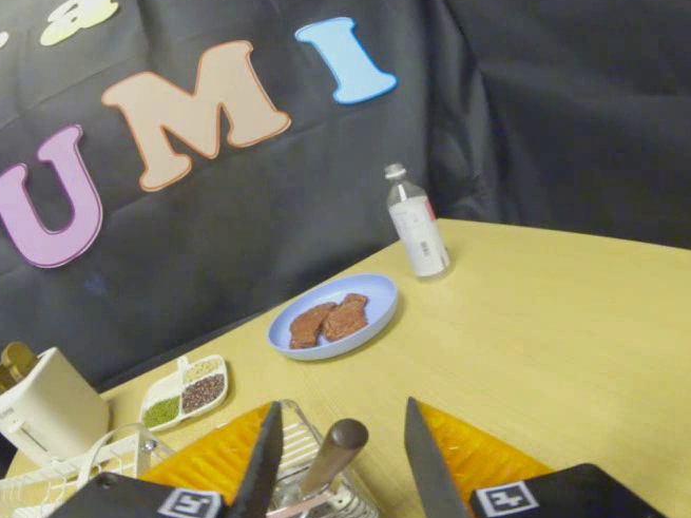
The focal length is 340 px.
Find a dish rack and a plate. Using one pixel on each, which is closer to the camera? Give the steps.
Dish rack: pixel (340, 517), depth ≈ 16.7 cm
Plate: pixel (372, 285), depth ≈ 56.8 cm
Compare the depths: 16.7 < 56.8
Closer to the camera: dish rack
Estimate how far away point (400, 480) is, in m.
0.22
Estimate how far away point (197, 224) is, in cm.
68.2
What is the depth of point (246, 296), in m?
0.77
